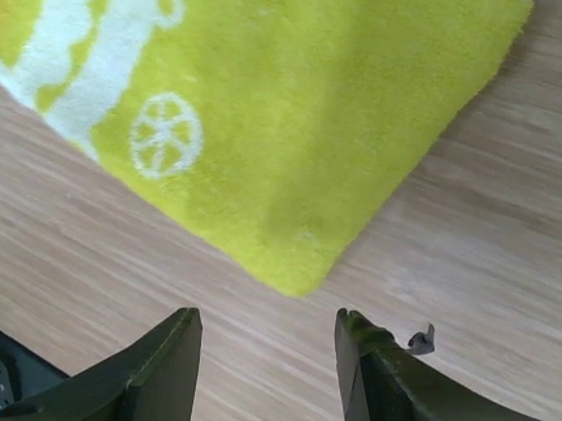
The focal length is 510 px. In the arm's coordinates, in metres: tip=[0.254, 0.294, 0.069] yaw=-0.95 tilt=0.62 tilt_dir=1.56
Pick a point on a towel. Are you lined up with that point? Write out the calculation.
Towel: at (264, 89)
Going straight down, the gripper lands at: (323, 259)
Gap right in the picture ≈ -0.024 m
Gap up in the picture ≈ 0.056 m
Picture right, in the arm's axes = (cos(yaw), sin(yaw)) = (cos(-0.95), sin(-0.95)) = (0.582, -0.813)
Picture up, in the arm's axes = (-sin(yaw), cos(yaw)) = (0.813, 0.582)
Move = gap right × picture right + gap up × picture up = -0.024 × (0.582, -0.813) + 0.056 × (0.813, 0.582) = (0.032, 0.052) m
Goal = tip + move = (0.254, 0.294) + (0.032, 0.052) = (0.286, 0.346) m
Distance to move = √(0.032² + 0.052²) = 0.061 m
Lined up (within 0.02 m)? 0.061 ≥ 0.02, so no
